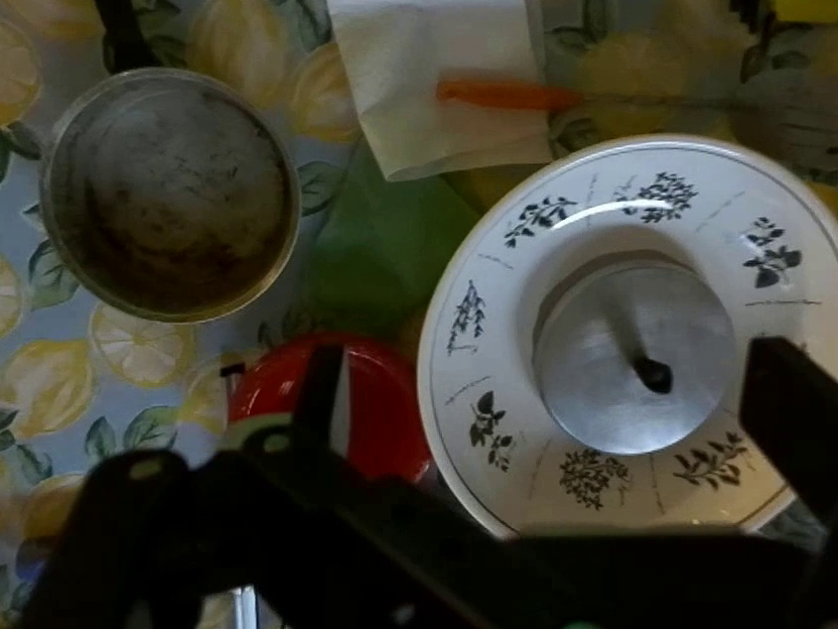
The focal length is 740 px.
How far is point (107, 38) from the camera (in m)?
0.49
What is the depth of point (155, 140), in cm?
50.7
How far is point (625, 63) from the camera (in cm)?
53.0
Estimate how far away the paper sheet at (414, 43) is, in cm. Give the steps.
Real size ≈ 14.2 cm
Opposite edges: (340, 46), (542, 40)
Size in pixels = √((542 - 340)² + (46 - 40)²) = 202 px
Depth = focal length · real size / size in pixels = 740 · 14.2 / 202 = 52.0 cm
